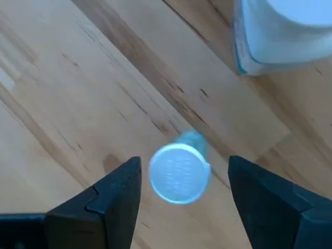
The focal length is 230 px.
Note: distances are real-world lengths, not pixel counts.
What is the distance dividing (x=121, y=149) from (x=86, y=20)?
0.096 metres

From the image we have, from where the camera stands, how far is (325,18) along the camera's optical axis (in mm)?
64

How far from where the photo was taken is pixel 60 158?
18.0cm

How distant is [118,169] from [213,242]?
117mm

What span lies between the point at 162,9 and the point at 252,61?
0.084 m

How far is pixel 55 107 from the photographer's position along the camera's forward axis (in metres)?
0.176

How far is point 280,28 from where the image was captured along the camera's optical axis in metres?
0.073

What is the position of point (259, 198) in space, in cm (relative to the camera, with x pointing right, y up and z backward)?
(3.2, -2.5, -7.8)

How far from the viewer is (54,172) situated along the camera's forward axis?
18.3 centimetres

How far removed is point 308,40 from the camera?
0.078 meters

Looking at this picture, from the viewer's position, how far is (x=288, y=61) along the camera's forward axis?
0.091 meters

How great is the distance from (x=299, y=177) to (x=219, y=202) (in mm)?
55

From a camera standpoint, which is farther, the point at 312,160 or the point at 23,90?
the point at 23,90

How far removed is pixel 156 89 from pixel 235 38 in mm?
61

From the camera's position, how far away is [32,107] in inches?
7.09

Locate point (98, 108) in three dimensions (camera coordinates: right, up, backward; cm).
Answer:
(-4.9, 1.2, -17.0)

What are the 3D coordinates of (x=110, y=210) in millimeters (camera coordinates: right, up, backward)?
(-15, -23, -61)

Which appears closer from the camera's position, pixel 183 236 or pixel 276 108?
pixel 276 108

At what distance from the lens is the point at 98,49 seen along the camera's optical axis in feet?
0.540

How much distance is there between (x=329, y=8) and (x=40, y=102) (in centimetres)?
18.4

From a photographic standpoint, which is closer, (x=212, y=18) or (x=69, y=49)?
(x=212, y=18)
